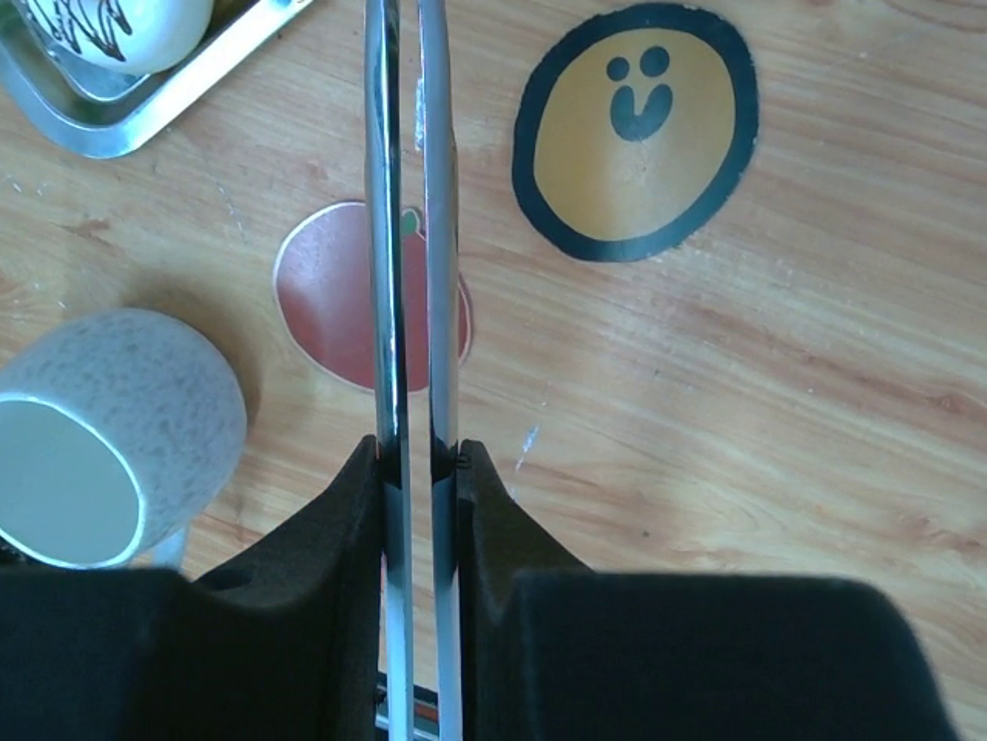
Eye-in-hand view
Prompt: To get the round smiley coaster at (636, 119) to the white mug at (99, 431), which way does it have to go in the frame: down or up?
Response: Down.

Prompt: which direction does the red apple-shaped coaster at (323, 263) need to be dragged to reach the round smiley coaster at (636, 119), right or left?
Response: Right.

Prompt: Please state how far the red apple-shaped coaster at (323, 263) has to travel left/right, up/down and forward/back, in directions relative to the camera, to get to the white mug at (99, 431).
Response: Left by 6.6 centimeters, down by 6.5 centimeters, back by 5.3 centimeters.

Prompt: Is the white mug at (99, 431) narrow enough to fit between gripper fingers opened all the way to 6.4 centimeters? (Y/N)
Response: N.

